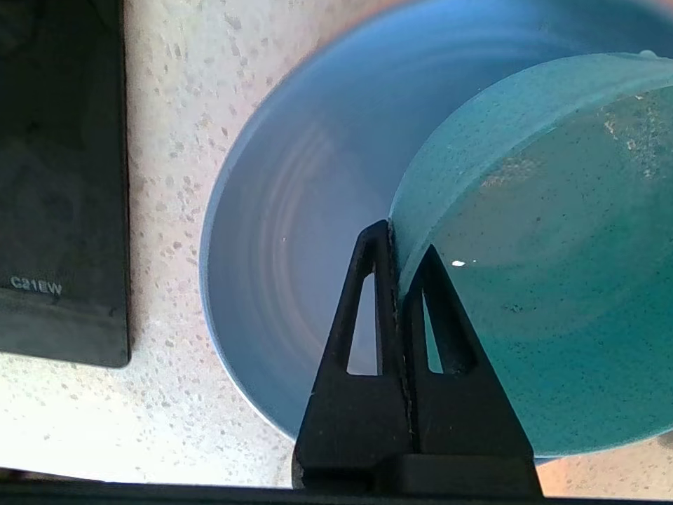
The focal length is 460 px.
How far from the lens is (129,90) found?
170mm

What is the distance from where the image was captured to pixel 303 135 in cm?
17.2

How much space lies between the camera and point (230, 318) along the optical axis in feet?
0.621

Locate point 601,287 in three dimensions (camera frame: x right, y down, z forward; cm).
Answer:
(10.0, 1.3, 16.8)

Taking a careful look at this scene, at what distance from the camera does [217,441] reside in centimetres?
25.8

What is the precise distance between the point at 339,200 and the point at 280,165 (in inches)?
1.15

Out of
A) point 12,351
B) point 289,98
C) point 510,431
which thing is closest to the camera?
point 510,431

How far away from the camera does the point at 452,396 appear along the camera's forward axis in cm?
7.9

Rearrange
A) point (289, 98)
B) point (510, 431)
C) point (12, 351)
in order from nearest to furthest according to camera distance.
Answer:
point (510, 431)
point (289, 98)
point (12, 351)

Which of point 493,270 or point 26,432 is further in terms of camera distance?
point 26,432

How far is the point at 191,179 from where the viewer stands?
0.604 feet

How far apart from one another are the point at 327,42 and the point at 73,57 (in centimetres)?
9.0

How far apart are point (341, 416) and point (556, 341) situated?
0.128 metres

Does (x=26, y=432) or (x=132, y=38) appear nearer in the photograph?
(x=132, y=38)

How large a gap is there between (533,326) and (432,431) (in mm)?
118

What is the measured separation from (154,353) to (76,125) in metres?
0.113

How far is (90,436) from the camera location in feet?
0.838

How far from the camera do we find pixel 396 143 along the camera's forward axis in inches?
7.09

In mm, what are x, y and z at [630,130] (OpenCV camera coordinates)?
(93, -39, 140)

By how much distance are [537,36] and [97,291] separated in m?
0.207

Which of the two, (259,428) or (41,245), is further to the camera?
(259,428)

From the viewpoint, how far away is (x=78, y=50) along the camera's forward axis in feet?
0.530

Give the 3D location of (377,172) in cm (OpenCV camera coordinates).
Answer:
(1.7, -3.3, 18.5)
